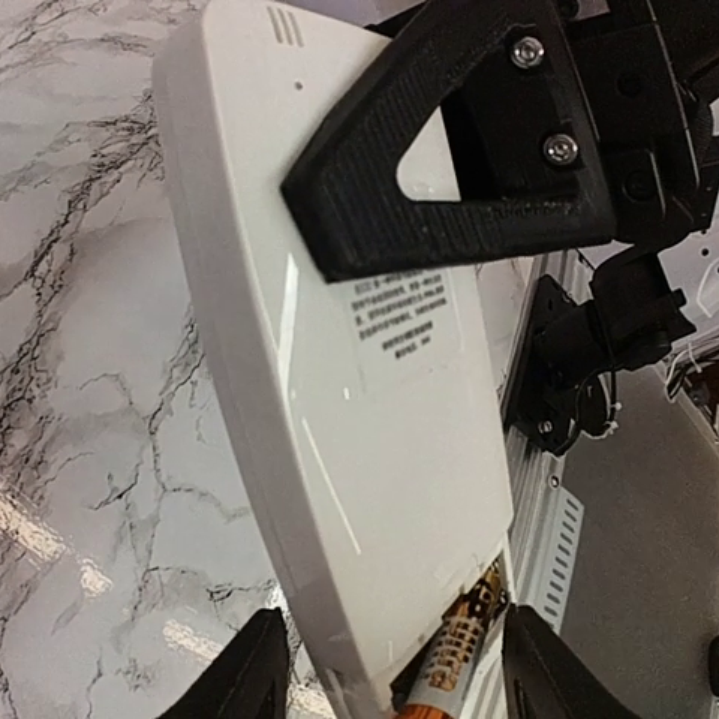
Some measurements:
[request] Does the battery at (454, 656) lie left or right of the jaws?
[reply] right
